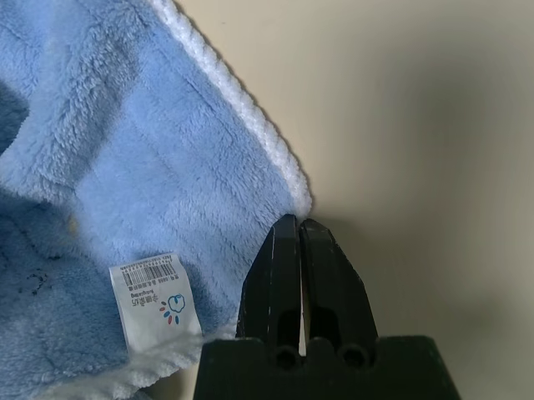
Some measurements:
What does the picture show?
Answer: A black gripper is at the corner of a fluffy blue cloth with white edging and a white tag, lying on a plain beige surface.
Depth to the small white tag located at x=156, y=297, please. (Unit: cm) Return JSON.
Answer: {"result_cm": 11.5}
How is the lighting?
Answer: Dim and uneven, with soft shadows.
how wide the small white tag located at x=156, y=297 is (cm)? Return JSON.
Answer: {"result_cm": 2.5}
